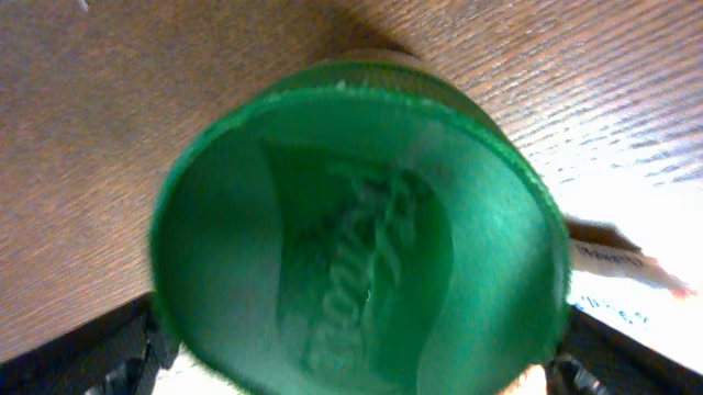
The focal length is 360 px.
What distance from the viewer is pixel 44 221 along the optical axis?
0.160 meters

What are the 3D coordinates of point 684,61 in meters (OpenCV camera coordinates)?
(0.105, -0.042, 0.111)

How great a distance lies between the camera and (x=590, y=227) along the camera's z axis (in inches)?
5.30

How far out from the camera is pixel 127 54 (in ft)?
0.419

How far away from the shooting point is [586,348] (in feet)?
0.229

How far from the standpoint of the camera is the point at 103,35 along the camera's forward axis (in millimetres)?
126

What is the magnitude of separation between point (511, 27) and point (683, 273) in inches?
4.64

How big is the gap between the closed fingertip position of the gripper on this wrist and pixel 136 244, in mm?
116

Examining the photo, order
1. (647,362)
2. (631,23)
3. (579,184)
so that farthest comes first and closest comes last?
(579,184) > (631,23) > (647,362)

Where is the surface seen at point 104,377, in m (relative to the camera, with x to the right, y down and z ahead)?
(-0.046, 0.035, 0.067)

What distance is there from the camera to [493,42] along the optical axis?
11.4 cm

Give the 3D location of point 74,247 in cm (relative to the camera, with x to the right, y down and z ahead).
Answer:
(-12.8, 2.4, 16.5)

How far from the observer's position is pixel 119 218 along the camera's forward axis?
6.13 inches

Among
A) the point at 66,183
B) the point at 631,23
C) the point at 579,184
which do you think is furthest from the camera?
the point at 66,183

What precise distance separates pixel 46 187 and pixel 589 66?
0.216 metres

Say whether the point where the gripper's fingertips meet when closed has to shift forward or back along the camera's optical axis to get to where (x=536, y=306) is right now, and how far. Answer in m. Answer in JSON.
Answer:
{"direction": "back", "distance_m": 0.022}

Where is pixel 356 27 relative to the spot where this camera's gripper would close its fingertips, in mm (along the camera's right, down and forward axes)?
(3, -90, 22)

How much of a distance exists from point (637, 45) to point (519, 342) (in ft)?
0.333

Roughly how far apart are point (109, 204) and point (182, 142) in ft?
0.160

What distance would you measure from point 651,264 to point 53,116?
23.8 cm

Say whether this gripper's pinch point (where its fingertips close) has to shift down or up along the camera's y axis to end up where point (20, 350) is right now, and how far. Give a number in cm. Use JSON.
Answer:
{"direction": "down", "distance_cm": 5.0}

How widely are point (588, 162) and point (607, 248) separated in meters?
0.036

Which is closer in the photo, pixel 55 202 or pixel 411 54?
pixel 411 54

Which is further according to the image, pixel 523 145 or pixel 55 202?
pixel 55 202

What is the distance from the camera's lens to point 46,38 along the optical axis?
0.129 metres

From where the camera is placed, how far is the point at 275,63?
0.124 m
